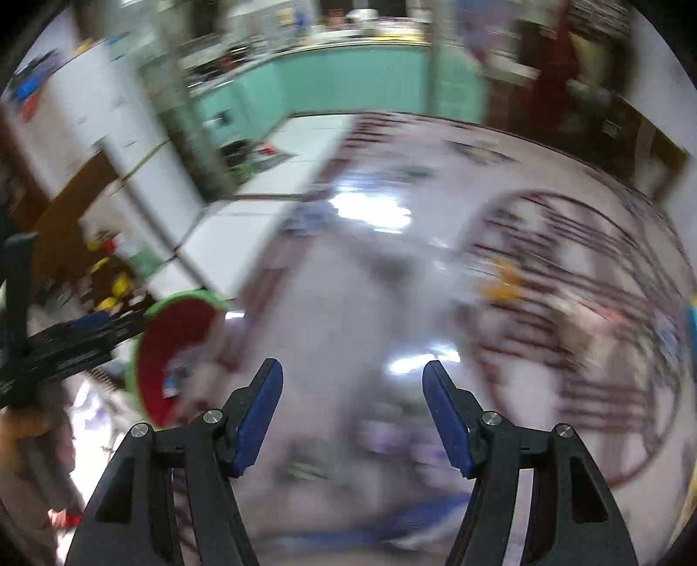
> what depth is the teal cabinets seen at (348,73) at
71.7 inches.
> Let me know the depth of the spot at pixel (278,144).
78.4 inches.
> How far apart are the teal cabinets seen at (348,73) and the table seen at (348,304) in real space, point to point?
99.8 inches.
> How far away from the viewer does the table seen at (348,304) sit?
10.3 inches.
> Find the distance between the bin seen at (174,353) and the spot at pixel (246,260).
38.0 inches.
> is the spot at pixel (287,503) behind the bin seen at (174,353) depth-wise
Nope.
